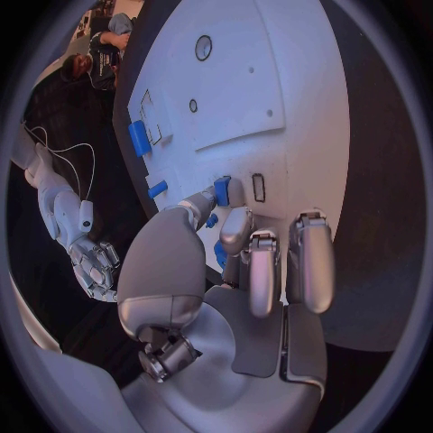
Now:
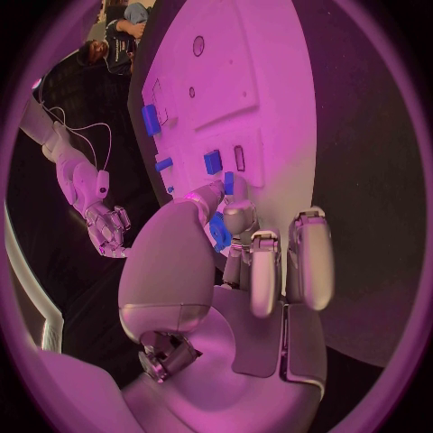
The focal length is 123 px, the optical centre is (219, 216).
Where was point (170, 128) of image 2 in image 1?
[163, 147]
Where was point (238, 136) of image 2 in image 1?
[258, 163]
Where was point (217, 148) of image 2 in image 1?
[229, 174]
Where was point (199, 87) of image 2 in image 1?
[204, 100]
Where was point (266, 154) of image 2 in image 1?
[291, 184]
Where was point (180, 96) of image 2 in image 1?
[177, 111]
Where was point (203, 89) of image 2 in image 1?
[210, 102]
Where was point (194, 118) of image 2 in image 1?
[196, 137]
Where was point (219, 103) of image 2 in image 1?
[233, 120]
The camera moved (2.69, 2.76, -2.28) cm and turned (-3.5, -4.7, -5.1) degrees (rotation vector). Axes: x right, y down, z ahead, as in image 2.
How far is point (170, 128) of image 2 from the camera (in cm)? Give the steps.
In image 1: (163, 147)
Lens distortion: too large to triangulate
Depth: about 21.8 cm
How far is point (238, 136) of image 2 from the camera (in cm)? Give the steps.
In image 1: (258, 163)
Lens distortion: too large to triangulate
Depth: about 12.2 cm
